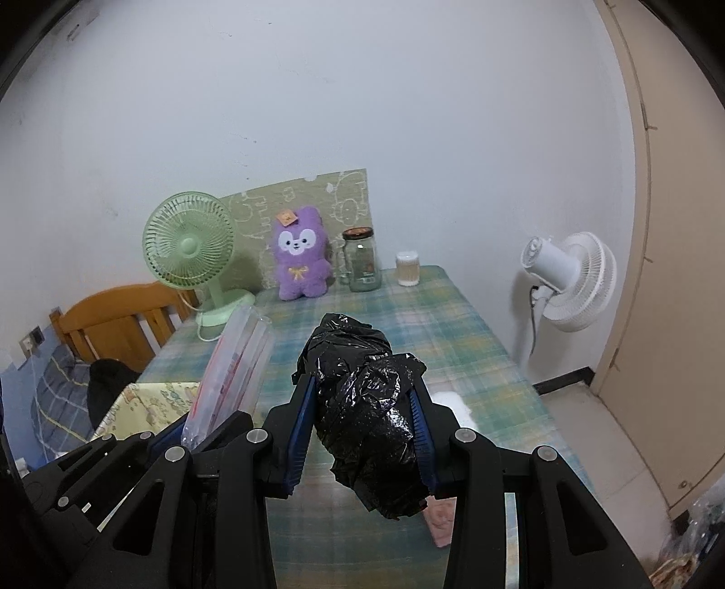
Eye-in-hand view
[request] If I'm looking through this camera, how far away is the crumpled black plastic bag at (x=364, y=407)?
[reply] around 0.101 m
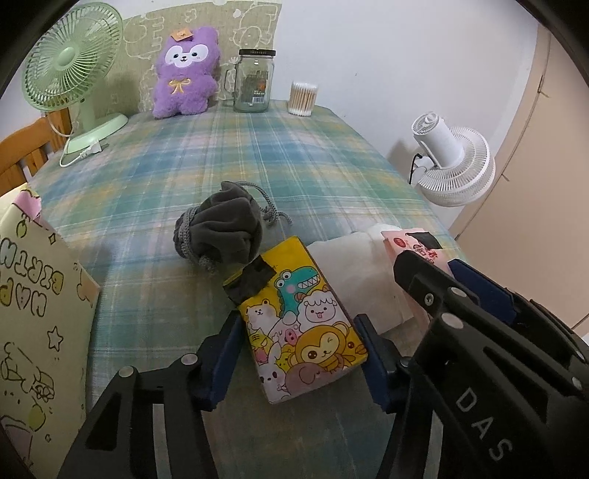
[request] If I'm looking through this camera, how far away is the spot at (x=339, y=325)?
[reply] around 0.095 m
